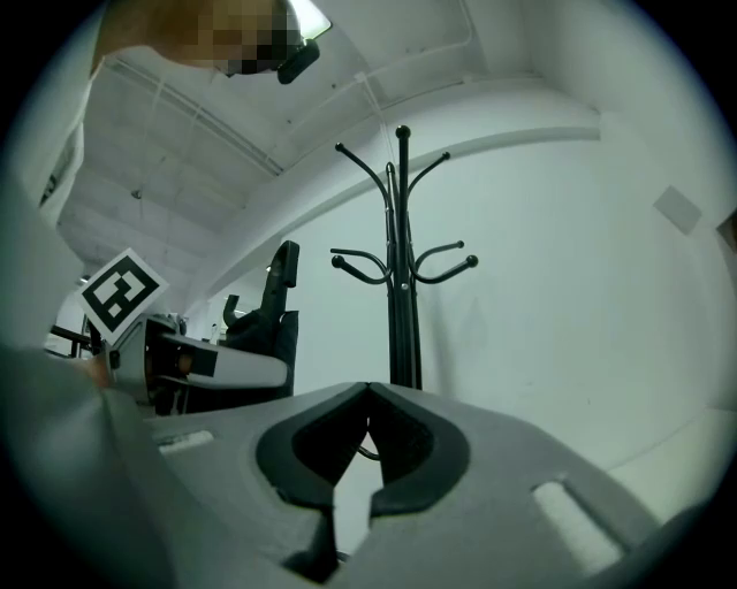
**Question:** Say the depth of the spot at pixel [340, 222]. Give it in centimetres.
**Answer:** 100.1 cm.

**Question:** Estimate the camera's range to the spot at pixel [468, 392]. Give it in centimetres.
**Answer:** 44.4 cm.

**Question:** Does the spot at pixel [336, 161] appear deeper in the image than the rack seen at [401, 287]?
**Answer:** Yes.

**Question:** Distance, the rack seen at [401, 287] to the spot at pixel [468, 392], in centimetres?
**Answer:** 42.0 cm.

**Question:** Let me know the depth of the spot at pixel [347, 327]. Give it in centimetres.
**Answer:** 74.2 cm.

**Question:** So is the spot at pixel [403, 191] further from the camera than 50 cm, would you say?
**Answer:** No.

